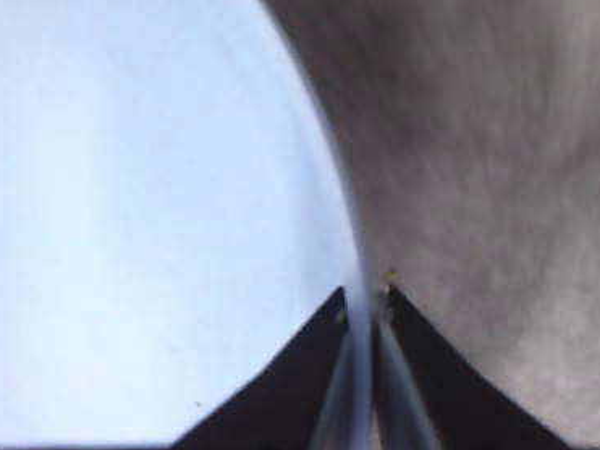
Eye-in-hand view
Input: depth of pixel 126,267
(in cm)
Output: 17.7
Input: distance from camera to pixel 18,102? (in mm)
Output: 181
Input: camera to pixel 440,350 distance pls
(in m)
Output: 0.105
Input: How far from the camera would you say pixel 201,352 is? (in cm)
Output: 16.9
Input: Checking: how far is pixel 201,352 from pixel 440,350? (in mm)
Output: 77
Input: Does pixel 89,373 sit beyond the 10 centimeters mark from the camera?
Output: Yes.
